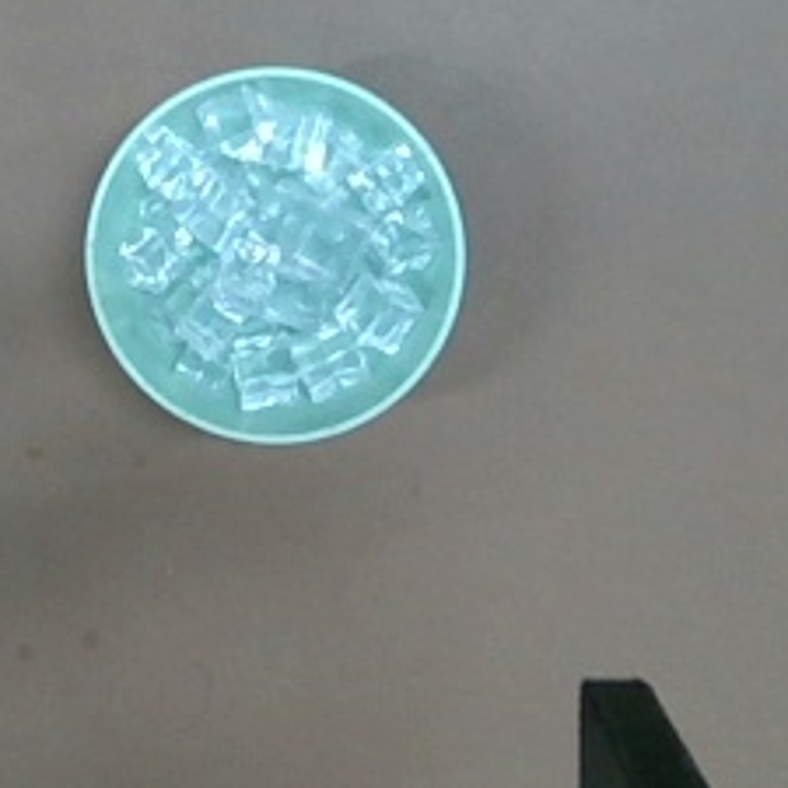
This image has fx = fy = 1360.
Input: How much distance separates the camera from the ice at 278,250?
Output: 49.7 centimeters.
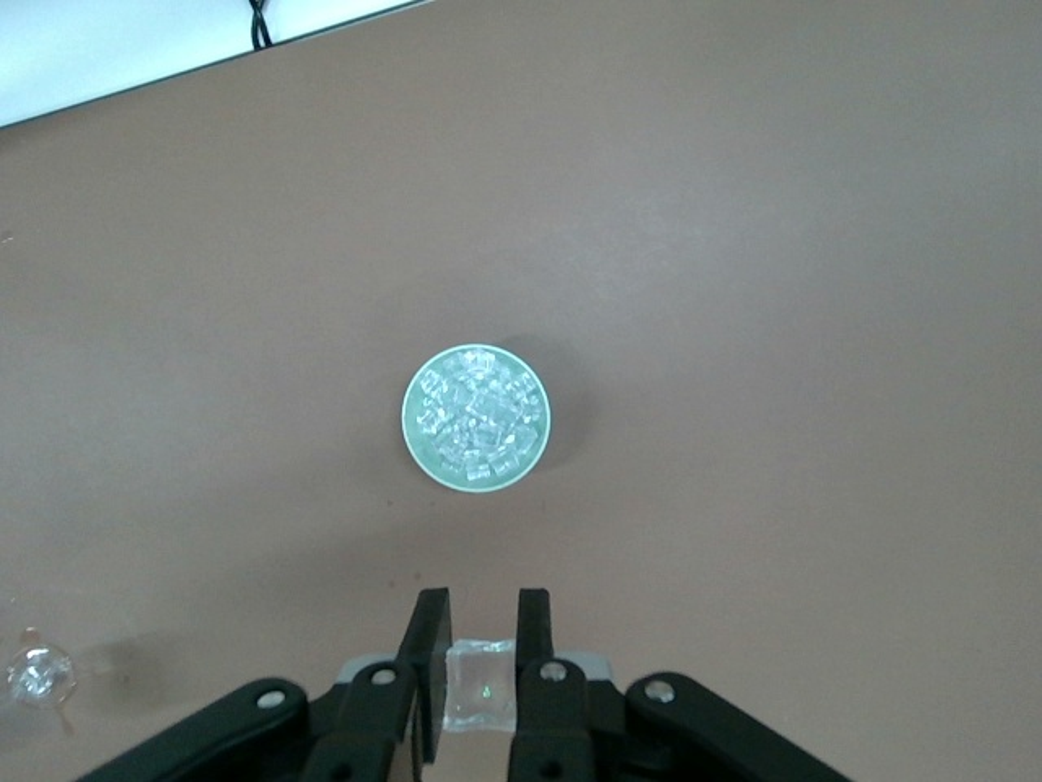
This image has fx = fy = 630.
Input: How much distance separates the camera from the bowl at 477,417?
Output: 58.3 centimeters.
